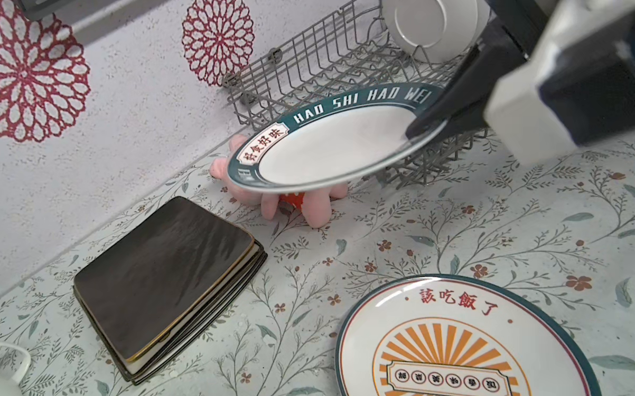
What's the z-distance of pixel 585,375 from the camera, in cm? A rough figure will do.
The camera is 31 cm from pixel 585,375.

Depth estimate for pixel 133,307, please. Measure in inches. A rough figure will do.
It's about 15 in away.

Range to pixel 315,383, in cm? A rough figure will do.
35 cm or so.

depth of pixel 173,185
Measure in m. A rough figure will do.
It's 0.67 m away.

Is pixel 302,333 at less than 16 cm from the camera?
No.

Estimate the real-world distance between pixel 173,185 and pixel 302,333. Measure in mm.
421 mm or so.

